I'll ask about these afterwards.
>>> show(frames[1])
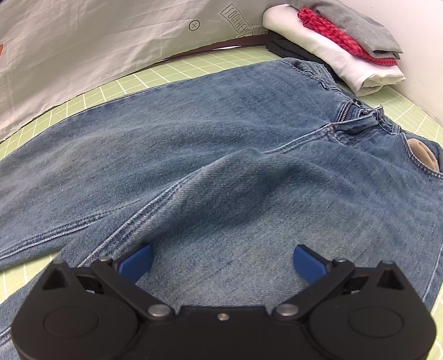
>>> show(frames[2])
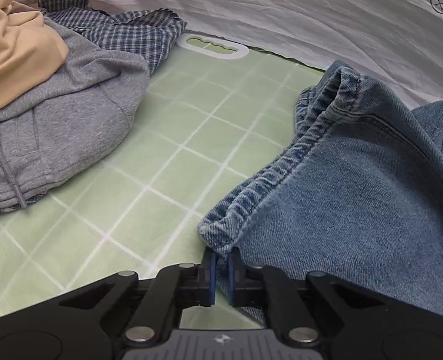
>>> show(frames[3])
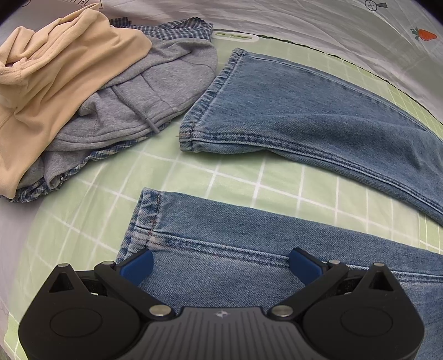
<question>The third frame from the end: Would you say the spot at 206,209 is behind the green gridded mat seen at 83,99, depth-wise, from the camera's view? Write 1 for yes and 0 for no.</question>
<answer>0</answer>
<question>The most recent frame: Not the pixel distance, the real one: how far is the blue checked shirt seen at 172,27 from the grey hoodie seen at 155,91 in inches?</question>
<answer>About 8.1 inches apart.</answer>
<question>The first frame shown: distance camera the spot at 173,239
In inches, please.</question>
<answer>Close to 5.6 inches.</answer>
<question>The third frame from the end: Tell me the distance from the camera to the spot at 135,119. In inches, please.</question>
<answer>Close to 10.2 inches.</answer>
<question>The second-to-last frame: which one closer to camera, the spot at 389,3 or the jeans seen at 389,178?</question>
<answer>The jeans seen at 389,178, I think.</answer>
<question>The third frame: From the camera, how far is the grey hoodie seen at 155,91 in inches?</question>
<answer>It's 7.7 inches away.</answer>
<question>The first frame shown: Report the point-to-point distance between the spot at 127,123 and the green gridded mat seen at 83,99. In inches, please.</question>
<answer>roughly 7.3 inches</answer>
